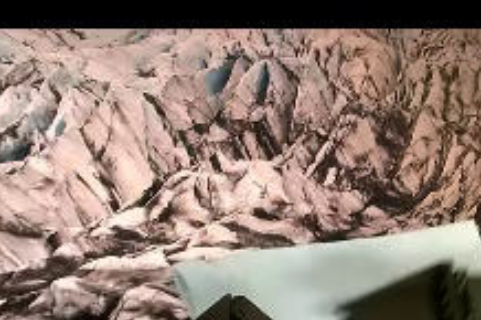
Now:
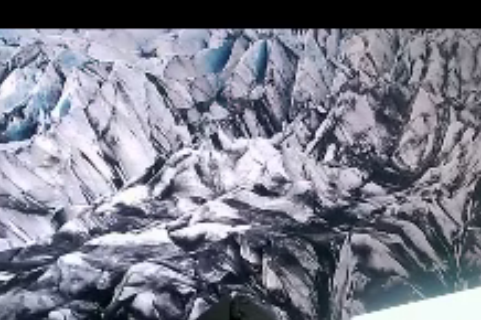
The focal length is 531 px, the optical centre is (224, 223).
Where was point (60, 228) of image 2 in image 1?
[54, 252]
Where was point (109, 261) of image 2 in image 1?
[104, 285]
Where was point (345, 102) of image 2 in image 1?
[346, 125]
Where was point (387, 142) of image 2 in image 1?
[388, 165]
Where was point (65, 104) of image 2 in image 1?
[60, 124]
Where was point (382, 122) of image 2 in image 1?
[384, 145]
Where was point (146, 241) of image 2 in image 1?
[142, 265]
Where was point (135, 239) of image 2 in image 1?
[131, 263]
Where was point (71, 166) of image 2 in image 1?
[66, 188]
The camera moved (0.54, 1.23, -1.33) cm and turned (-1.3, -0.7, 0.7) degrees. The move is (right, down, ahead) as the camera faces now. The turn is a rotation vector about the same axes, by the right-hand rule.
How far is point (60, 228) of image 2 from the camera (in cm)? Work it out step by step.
Same point in image 1: (54, 252)
Lens distortion: small
Without the rotation = (54, 252) rotated by (1.3, 0.7, -0.7) degrees = (62, 242)
Disparity in y = 242 - 228 = 14 px
Pixels from centre = 242 - 223 = 19 px
Depth = (focal length × move down - pixels from centre × move ahead) / disparity = (531 × 1.23 - 19 × (-1.33)) / 14 = (653.13 - (-25.27)) / 14 = 678.4 / 14 = 48.5 cm
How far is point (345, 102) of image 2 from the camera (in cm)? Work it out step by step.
Same point in image 1: (346, 125)
Lens distortion: small
Without the rotation = (346, 125) rotated by (1.3, 0.7, -0.7) degrees = (352, 111)
Disparity in y = 111 - 102 = 9 px, too small to triangulate
Depth by eye ≈ 61.0 cm
